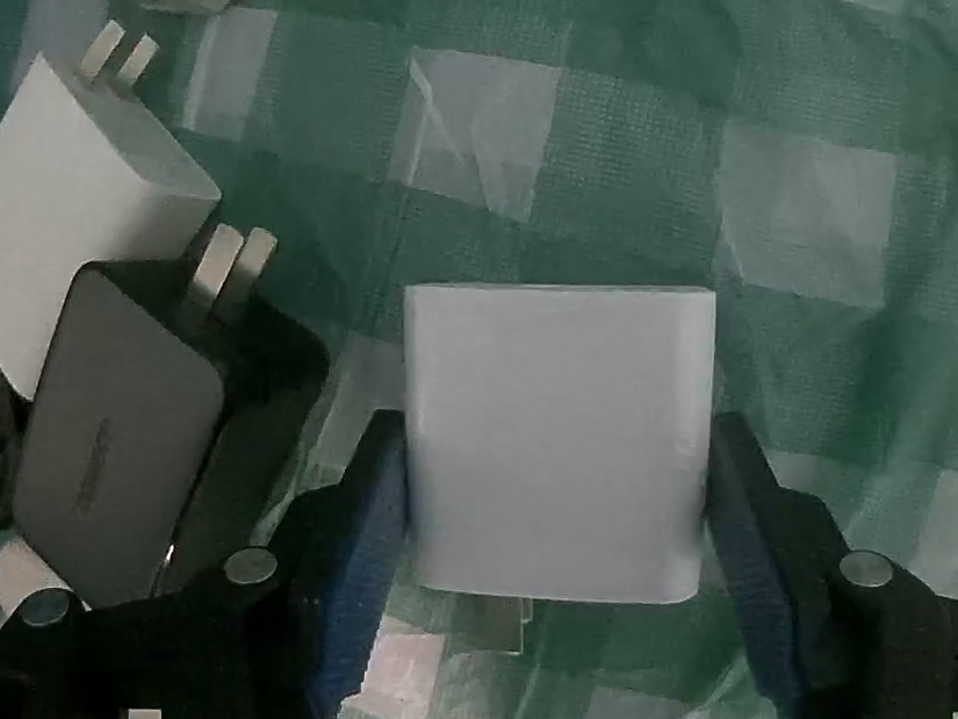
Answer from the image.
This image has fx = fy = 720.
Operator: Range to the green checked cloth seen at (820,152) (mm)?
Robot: 129
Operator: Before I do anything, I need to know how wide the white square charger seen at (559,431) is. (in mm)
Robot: 45
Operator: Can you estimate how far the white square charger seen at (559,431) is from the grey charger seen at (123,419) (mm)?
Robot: 78
